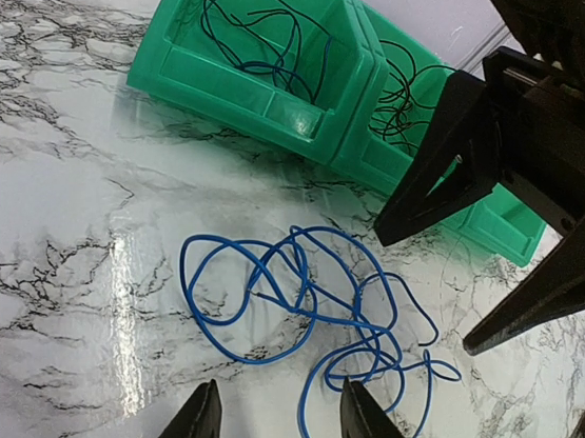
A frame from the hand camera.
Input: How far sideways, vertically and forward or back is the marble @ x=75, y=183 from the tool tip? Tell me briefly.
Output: Head 94 mm left, 39 mm up and 76 mm forward.
